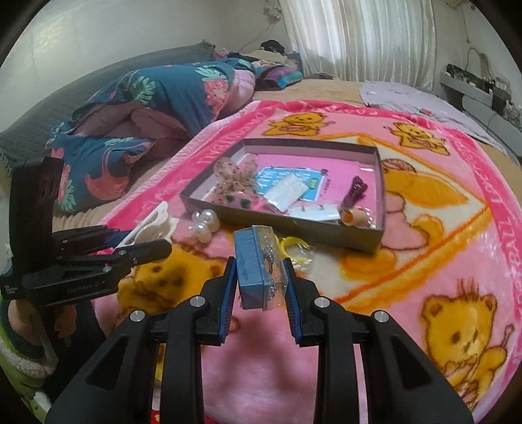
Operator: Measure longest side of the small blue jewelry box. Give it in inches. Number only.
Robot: 2.0
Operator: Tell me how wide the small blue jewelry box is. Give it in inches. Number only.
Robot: 0.9
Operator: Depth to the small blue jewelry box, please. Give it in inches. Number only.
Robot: 3.8
